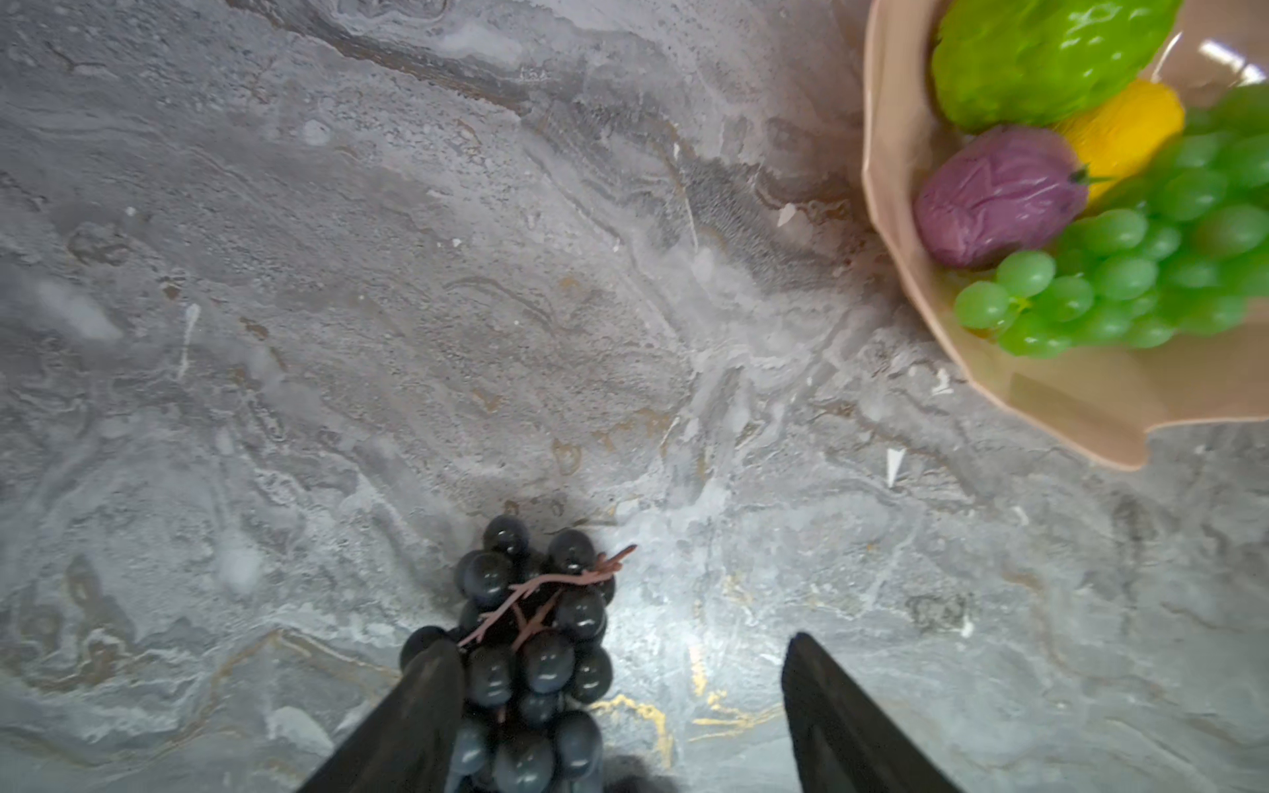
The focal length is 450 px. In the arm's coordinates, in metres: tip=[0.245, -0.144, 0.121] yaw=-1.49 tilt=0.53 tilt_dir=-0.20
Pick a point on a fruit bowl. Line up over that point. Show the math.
Fruit bowl: at (1099, 394)
Going straight down, the gripper lands at: (587, 567)
Offset right in the picture ≈ 0.236 m
Offset up in the picture ≈ 0.060 m
Picture right, in the arm's axes = (cos(yaw), sin(yaw)) = (cos(-1.49), sin(-1.49)) = (0.081, -0.997)
Picture up, in the arm's axes = (-sin(yaw), cos(yaw)) = (0.997, 0.081)
Move = offset right × picture right + offset up × picture up = 0.236 × (0.081, -0.997) + 0.060 × (0.997, 0.081) = (0.079, -0.230) m
Target = tip + move = (0.245, -0.144) + (0.079, -0.230) = (0.324, -0.374) m
Length of the move = √(0.079² + (-0.230)²) = 0.243 m
Lined up before the move (within 0.02 m)? 0.243 ≥ 0.02, so no
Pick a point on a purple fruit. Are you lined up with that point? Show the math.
Purple fruit: at (1006, 193)
Going straight down, the gripper lands at: (587, 567)
Offset right in the picture ≈ 0.173 m
Offset up in the picture ≈ 0.137 m
Picture right, in the arm's axes = (cos(yaw), sin(yaw)) = (cos(-1.49), sin(-1.49)) = (0.081, -0.997)
Picture up, in the arm's axes = (-sin(yaw), cos(yaw)) = (0.997, 0.081)
Move = offset right × picture right + offset up × picture up = 0.173 × (0.081, -0.997) + 0.137 × (0.997, 0.081) = (0.151, -0.161) m
Target = tip + move = (0.245, -0.144) + (0.151, -0.161) = (0.396, -0.305) m
Length of the move = √(0.151² + (-0.161)²) = 0.221 m
Lined up (within 0.02 m)? 0.221 ≥ 0.02, so no
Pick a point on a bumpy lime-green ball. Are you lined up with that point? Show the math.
Bumpy lime-green ball: at (1028, 61)
Going straight down, the gripper lands at: (587, 567)
Offset right in the picture ≈ 0.171 m
Offset up in the picture ≈ 0.180 m
Picture right, in the arm's axes = (cos(yaw), sin(yaw)) = (cos(-1.49), sin(-1.49)) = (0.081, -0.997)
Picture up, in the arm's axes = (-sin(yaw), cos(yaw)) = (0.997, 0.081)
Move = offset right × picture right + offset up × picture up = 0.171 × (0.081, -0.997) + 0.180 × (0.997, 0.081) = (0.193, -0.156) m
Target = tip + move = (0.245, -0.144) + (0.193, -0.156) = (0.438, -0.300) m
Length of the move = √(0.193² + (-0.156)²) = 0.248 m
Lined up (within 0.02 m)? 0.248 ≥ 0.02, so no
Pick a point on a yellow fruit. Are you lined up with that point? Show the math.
Yellow fruit: at (1117, 136)
Going straight down, the gripper lands at: (587, 567)
Offset right in the picture ≈ 0.232 m
Offset up in the picture ≈ 0.165 m
Picture right, in the arm's axes = (cos(yaw), sin(yaw)) = (cos(-1.49), sin(-1.49)) = (0.081, -0.997)
Picture up, in the arm's axes = (-sin(yaw), cos(yaw)) = (0.997, 0.081)
Move = offset right × picture right + offset up × picture up = 0.232 × (0.081, -0.997) + 0.165 × (0.997, 0.081) = (0.183, -0.218) m
Target = tip + move = (0.245, -0.144) + (0.183, -0.218) = (0.428, -0.362) m
Length of the move = √(0.183² + (-0.218)²) = 0.285 m
Lined up (within 0.02 m)? 0.285 ≥ 0.02, so no
